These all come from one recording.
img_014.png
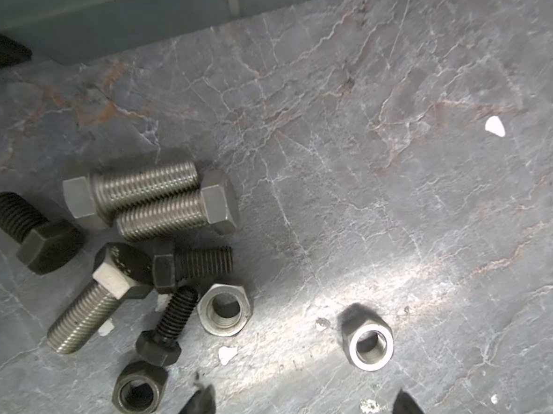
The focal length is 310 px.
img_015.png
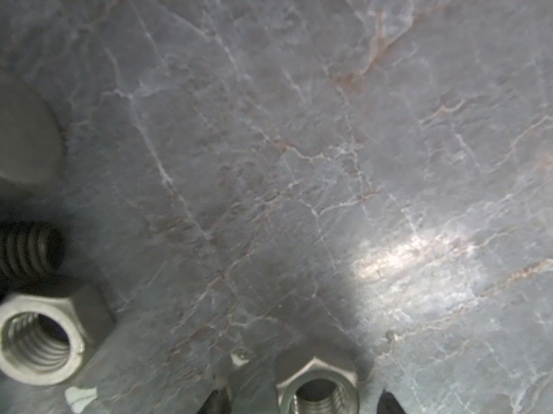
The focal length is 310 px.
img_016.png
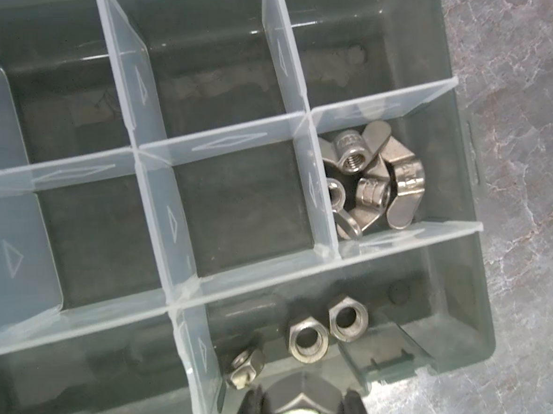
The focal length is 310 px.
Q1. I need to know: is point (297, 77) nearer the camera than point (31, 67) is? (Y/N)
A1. Y

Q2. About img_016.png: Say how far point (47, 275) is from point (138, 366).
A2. 6.7 cm

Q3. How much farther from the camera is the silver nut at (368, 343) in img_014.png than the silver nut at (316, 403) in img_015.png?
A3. 6.6 cm

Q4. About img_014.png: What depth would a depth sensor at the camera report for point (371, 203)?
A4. 15.9 cm

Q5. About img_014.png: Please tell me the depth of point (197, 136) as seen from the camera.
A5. 15.2 cm

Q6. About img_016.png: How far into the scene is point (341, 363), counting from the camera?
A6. 16.8 cm

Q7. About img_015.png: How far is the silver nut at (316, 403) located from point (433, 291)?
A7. 4.9 cm

